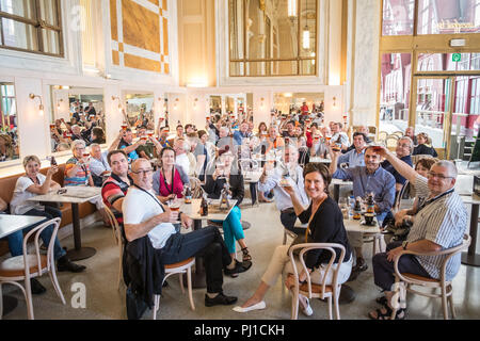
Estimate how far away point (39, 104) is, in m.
6.508
